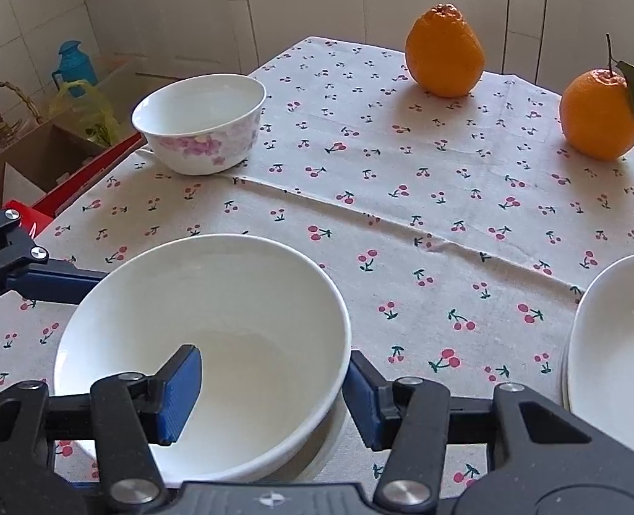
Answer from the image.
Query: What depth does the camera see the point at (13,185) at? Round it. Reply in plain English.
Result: Maybe 0.86 m.
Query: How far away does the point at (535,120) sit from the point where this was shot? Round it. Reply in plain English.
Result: Estimated at 0.41 m.
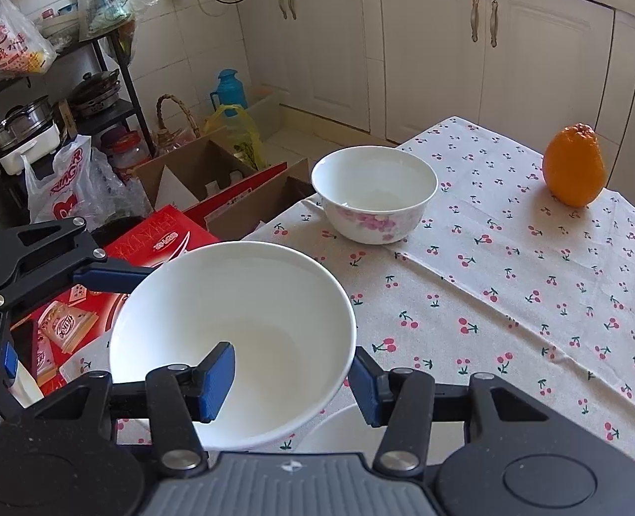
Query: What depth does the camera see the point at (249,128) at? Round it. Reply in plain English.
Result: Maybe 1.27 m.
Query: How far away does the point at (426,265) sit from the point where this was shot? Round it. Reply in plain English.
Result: Estimated at 0.31 m.
